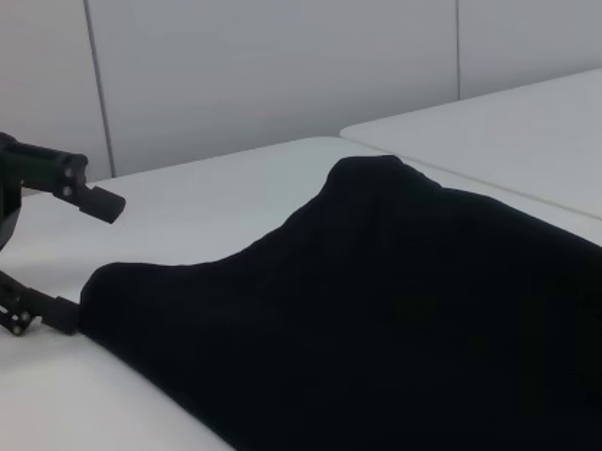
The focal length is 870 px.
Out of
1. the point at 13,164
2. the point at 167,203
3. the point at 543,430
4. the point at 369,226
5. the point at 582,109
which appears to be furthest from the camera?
the point at 582,109

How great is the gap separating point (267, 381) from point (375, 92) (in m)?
0.575

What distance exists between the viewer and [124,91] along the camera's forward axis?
807 mm

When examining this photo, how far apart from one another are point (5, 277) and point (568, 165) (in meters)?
0.434

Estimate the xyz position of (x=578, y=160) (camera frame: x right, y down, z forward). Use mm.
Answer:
(221, -52, 693)

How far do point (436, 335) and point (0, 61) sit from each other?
1.633ft

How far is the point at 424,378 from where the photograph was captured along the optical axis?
1.290 ft

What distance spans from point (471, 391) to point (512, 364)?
0.031m

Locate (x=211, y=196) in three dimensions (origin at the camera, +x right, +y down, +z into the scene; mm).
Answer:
(-70, -23, 683)

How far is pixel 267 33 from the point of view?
851 mm

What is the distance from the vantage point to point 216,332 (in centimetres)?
44.6

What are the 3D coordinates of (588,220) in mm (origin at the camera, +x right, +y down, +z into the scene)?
(185, -3, 563)

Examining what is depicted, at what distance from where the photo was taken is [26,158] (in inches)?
16.41

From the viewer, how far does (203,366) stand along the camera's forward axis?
416 mm

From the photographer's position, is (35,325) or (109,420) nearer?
(109,420)

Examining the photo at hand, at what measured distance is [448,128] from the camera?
826mm

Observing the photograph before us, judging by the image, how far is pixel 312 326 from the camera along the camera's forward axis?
447mm

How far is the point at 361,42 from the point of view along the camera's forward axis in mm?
898

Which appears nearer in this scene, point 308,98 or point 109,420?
point 109,420

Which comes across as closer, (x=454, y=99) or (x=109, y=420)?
(x=109, y=420)

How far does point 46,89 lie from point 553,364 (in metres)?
0.543

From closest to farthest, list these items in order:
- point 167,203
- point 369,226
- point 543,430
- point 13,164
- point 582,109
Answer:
point 543,430, point 13,164, point 369,226, point 167,203, point 582,109

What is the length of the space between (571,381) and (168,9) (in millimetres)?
553
